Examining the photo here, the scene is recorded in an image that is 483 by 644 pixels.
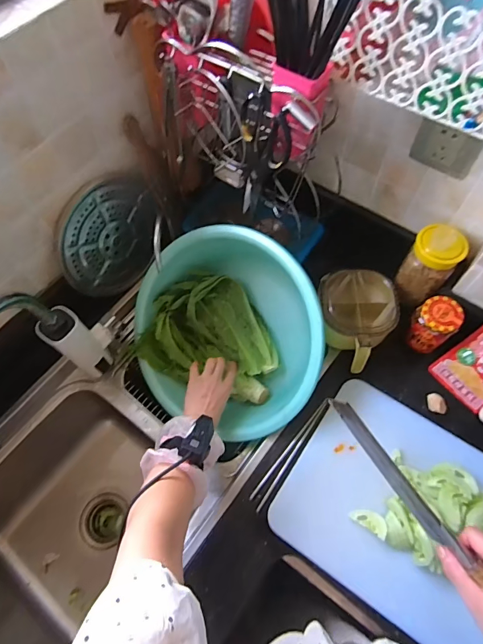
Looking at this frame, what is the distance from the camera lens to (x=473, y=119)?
44.9 cm

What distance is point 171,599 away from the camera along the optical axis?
318 mm

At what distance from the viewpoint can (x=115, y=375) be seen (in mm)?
799

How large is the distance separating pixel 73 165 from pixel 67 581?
823 millimetres

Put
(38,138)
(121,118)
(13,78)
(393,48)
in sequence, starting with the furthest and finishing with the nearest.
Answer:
(121,118) → (38,138) → (13,78) → (393,48)

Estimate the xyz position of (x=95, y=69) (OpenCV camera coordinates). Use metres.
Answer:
(-0.209, -0.361, 0.565)

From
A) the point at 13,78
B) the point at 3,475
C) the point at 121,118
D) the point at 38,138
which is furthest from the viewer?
the point at 3,475

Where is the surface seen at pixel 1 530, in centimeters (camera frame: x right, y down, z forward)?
(-49.2, 42.7, 81.1)

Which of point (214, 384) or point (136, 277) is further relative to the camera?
point (136, 277)

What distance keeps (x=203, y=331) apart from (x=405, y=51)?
557 mm

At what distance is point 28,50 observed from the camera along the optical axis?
493 mm

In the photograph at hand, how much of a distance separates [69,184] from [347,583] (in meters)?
0.765

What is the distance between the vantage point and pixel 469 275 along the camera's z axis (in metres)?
0.650

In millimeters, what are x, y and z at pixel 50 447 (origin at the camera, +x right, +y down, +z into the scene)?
(-434, 285, 898)

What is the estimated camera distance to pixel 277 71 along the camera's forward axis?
0.494 m

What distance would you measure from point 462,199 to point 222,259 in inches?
16.96

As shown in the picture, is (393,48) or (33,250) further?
(33,250)

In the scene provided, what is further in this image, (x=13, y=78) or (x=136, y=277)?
(x=136, y=277)

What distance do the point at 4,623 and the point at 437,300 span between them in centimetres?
102.9

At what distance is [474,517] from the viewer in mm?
591

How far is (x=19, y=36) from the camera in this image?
0.476 meters

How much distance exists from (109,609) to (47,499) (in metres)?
0.657

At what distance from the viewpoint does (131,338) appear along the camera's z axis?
82.7 cm
